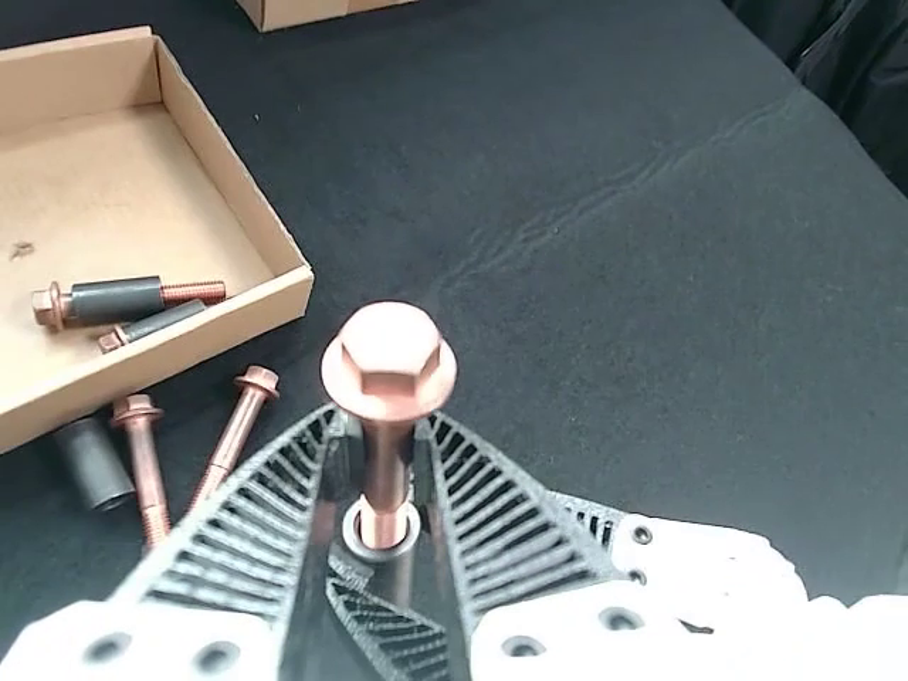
How far does the spare sleeve extend at its longest? Roughly is fine. Tell me briefly. -> Somewhere around 0.04 meters.
The box located at (129, 186) from the bolt located at (386, 372), distance? Roughly is fine. Tell me briefly. -> Approximately 0.26 meters.
